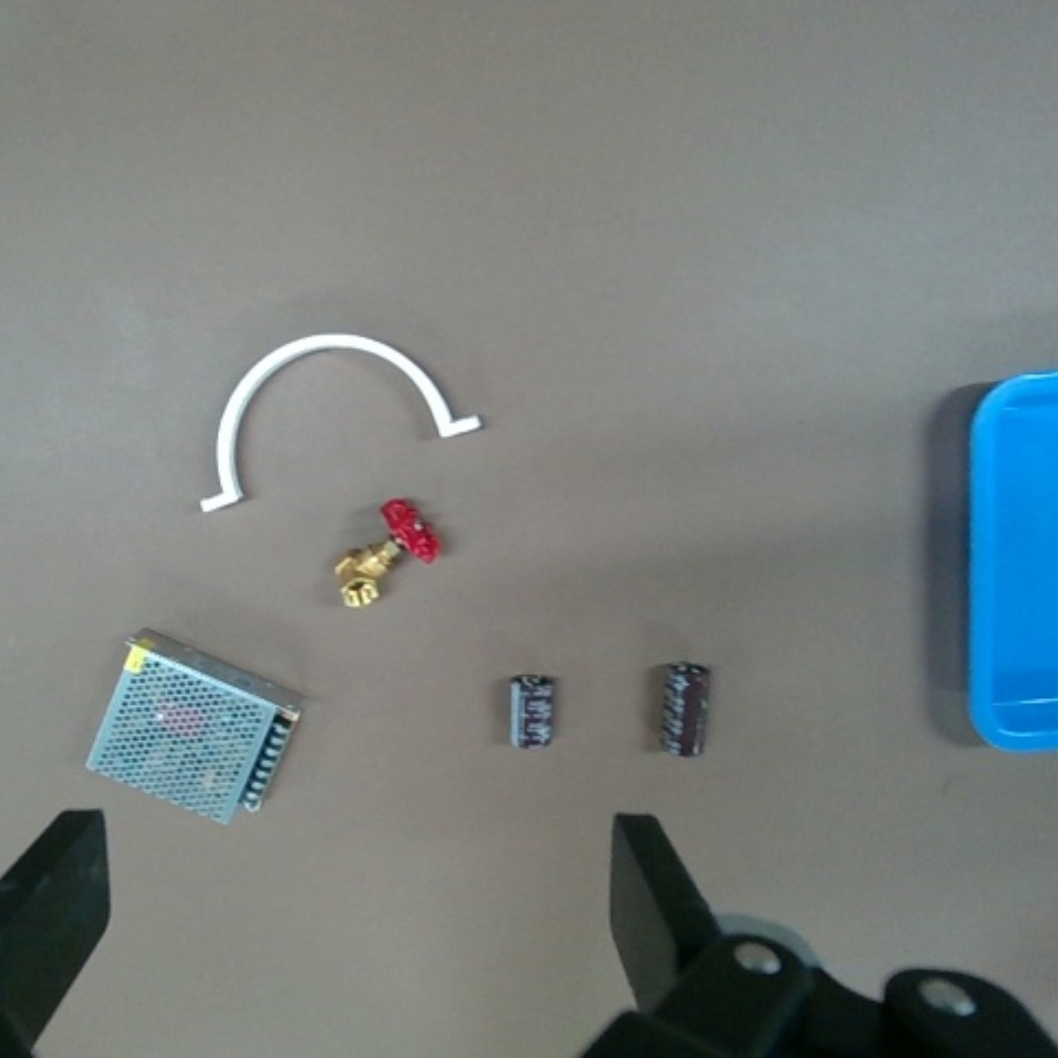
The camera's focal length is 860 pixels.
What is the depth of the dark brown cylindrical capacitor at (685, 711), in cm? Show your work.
Actual span: about 6.5 cm
Endpoints: (681, 755), (690, 665)
Span in the image = sqrt((690 - 681)^2 + (755 - 665)^2) = 90 px
Distance from the camera = focal length * actual span / span in the image = 860 * 6.5 / 90 = 62.1 cm
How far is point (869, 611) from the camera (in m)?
0.617
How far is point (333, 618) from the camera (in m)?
0.625
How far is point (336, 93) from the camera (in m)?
0.573
